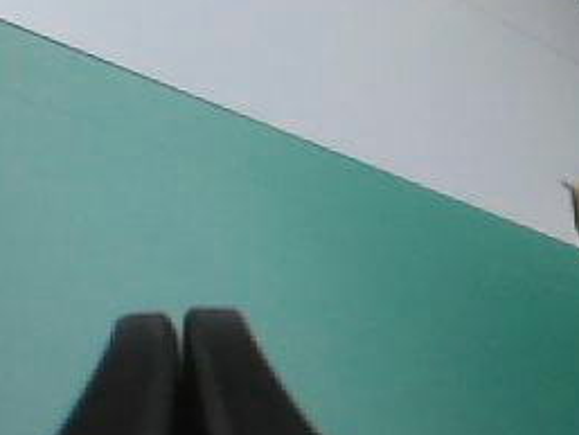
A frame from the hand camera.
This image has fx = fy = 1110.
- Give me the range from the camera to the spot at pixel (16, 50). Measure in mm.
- ~591 mm
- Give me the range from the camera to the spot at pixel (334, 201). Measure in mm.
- ~740 mm
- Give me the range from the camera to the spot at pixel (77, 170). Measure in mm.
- ~583 mm
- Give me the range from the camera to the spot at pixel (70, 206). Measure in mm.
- ~567 mm
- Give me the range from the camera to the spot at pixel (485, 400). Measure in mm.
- ~754 mm
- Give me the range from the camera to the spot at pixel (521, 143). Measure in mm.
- ~2480 mm
